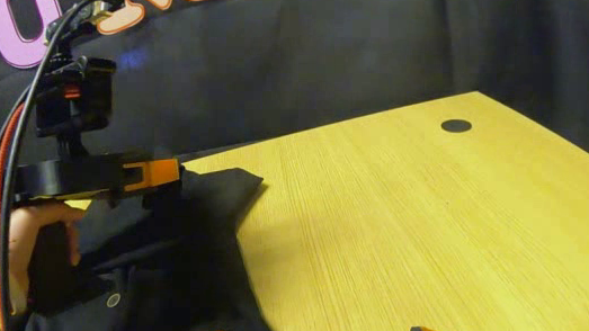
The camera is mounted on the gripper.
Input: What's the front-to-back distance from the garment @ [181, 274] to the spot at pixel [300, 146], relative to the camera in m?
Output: 0.278 m
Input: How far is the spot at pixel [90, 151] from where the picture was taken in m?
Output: 0.850 m
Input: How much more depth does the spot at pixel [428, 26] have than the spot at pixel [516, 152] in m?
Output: 0.226 m
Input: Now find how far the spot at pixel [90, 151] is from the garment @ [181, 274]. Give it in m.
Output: 0.646 m
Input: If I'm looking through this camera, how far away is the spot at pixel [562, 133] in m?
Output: 0.787 m
